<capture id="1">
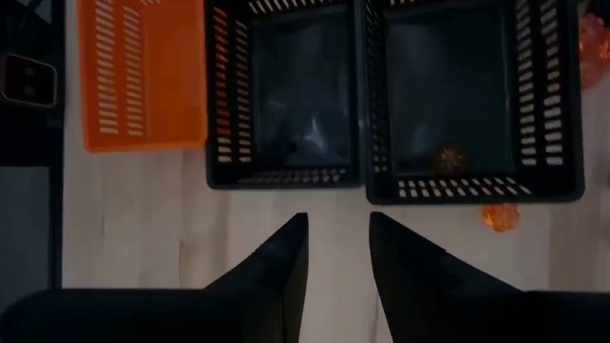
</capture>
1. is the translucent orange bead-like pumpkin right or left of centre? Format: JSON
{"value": "right"}
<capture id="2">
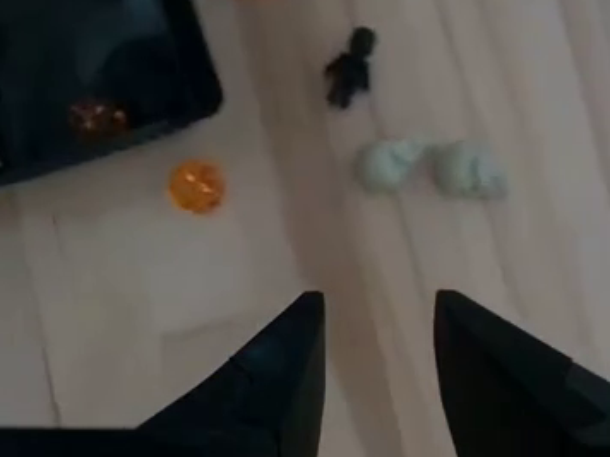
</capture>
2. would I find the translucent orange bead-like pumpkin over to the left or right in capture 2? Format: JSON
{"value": "left"}
